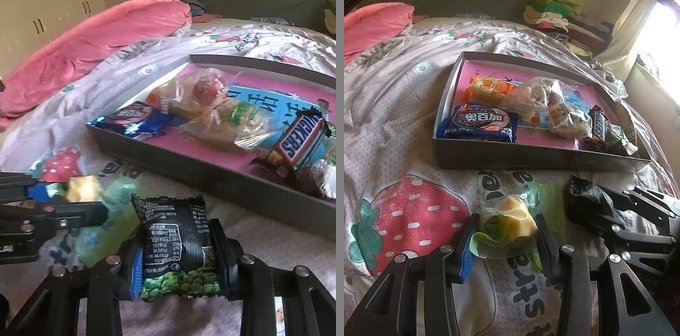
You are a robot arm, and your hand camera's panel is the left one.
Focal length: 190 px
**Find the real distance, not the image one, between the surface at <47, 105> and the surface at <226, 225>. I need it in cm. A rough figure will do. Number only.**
48

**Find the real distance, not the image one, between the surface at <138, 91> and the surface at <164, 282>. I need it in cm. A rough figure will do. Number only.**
22

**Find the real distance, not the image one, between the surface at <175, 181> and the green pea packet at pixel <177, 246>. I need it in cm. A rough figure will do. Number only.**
7

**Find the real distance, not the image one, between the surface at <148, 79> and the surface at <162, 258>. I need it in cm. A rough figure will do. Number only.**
23

